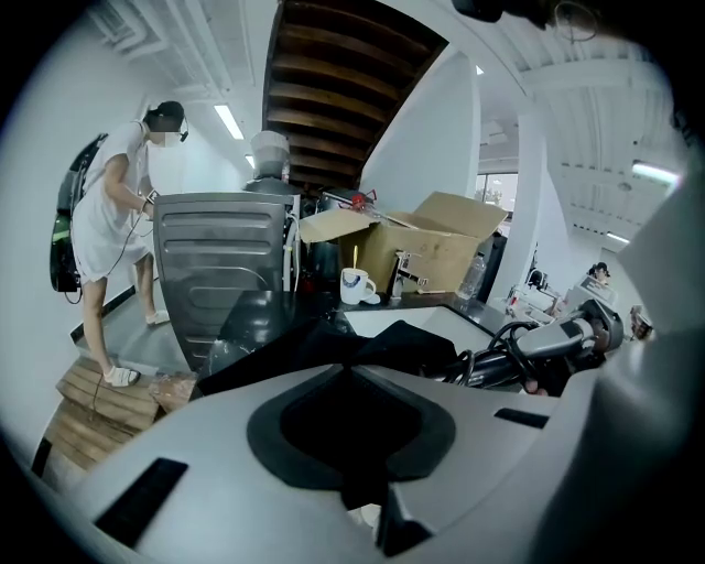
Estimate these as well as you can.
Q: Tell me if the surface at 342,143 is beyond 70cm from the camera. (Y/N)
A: Y
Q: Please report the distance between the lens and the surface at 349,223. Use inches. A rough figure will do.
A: Depth: 22in.
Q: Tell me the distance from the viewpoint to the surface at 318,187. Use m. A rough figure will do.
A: The depth is 2.22m.
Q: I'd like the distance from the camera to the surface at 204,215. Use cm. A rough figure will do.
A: Somewhere near 43cm.
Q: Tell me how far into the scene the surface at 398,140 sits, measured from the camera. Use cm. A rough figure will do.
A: About 146cm from the camera.
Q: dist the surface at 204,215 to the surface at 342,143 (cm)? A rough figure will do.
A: About 192cm.
